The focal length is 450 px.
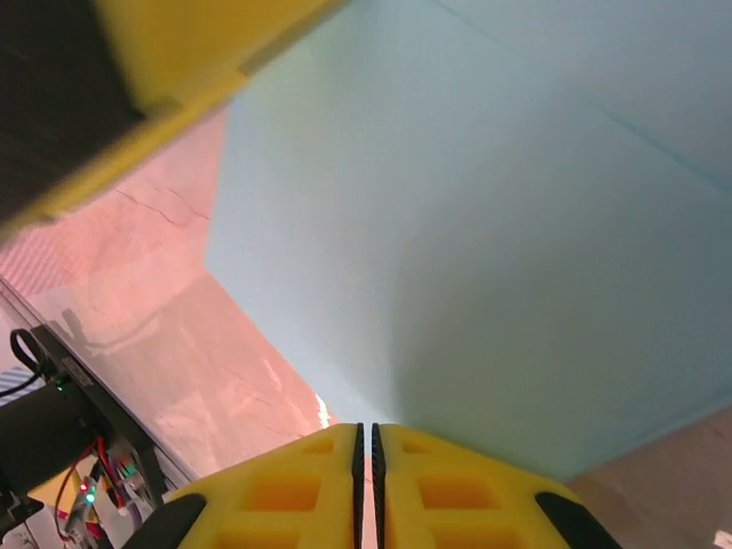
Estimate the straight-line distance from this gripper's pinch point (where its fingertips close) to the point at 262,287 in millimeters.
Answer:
48

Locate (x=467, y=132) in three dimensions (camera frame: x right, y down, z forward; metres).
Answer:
(0.015, -0.020, 0.063)

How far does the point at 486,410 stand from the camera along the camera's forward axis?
8.0 centimetres

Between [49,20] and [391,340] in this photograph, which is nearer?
[49,20]

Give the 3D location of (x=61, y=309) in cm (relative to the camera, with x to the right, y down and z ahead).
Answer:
(-20.5, 2.3, 30.5)

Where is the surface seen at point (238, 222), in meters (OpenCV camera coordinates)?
(-0.030, -0.013, 0.111)

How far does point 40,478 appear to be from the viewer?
0.981 feet

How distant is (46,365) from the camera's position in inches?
14.24

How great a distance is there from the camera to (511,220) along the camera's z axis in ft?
0.208

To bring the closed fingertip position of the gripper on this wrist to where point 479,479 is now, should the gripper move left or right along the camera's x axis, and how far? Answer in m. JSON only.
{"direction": "right", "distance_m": 0.017}

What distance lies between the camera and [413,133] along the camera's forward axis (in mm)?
69

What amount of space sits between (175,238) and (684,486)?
13.5 cm

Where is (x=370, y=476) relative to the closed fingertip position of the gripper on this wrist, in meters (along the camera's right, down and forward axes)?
(0.001, 0.017, 0.024)

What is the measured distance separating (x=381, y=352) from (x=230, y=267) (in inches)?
2.08

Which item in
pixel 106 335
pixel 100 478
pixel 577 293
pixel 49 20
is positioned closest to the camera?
pixel 49 20

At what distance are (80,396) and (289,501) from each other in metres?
0.318

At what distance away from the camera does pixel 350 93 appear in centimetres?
7.3

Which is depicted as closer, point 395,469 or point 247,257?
point 395,469

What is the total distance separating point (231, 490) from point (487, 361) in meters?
0.045

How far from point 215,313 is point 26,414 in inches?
10.04

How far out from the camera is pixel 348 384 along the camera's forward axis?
10.7cm

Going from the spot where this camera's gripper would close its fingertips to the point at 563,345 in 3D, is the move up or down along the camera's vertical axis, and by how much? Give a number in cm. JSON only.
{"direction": "up", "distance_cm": 2.5}

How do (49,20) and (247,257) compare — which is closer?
(49,20)

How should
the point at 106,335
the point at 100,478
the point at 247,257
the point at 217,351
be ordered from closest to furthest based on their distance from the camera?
1. the point at 247,257
2. the point at 217,351
3. the point at 106,335
4. the point at 100,478

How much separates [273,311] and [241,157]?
0.130 feet

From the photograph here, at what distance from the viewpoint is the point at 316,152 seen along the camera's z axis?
0.084 m

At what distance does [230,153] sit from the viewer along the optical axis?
10.3 centimetres
